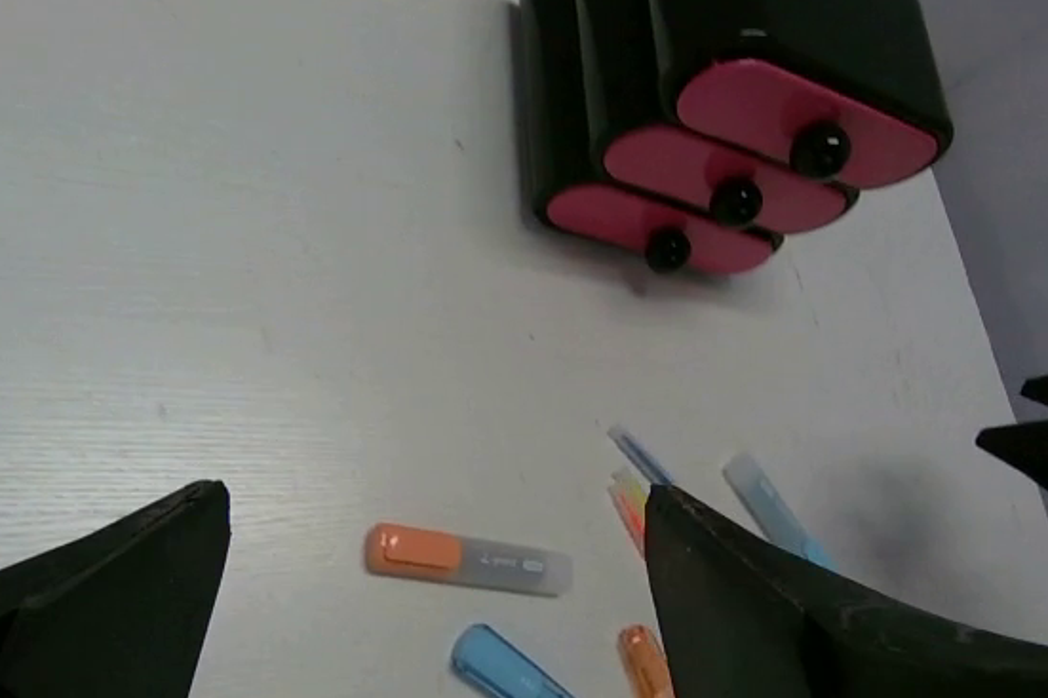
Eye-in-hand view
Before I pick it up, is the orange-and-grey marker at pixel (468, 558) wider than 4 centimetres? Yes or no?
No
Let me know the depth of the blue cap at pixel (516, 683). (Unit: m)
0.382
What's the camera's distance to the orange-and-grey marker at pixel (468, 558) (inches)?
15.4
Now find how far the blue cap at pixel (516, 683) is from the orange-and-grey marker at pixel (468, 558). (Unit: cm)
6.8
